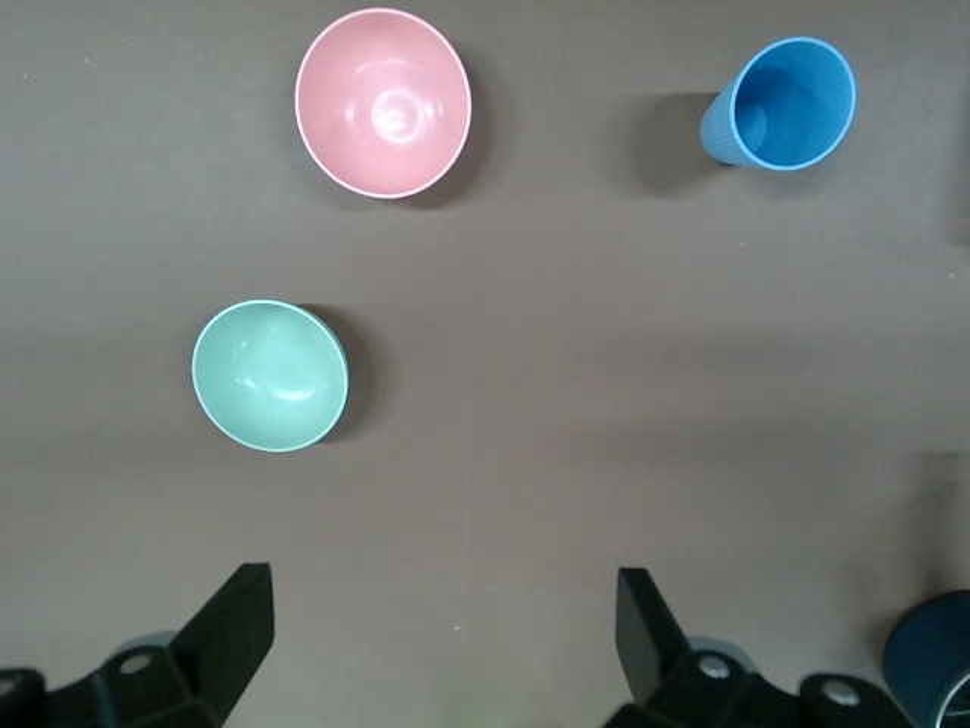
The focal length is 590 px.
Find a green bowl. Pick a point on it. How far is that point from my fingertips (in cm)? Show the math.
Where the fingertips would meet: at (450, 580), depth ≈ 16.4 cm
Green bowl: at (270, 379), depth ≈ 54.4 cm
Forward = object depth - fingertip depth = 54.4 - 16.4 = 38.0 cm
Right of the fingertips ≈ -19.2 cm
Down from the fingertips ≈ -4.7 cm
Distance = √(forward² + right² + down²) = √(38.0² + (-19.2)² + (-4.7)²) = 42.8 cm
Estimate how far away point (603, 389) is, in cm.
54.6
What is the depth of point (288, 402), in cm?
54.6
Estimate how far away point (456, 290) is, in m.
0.53
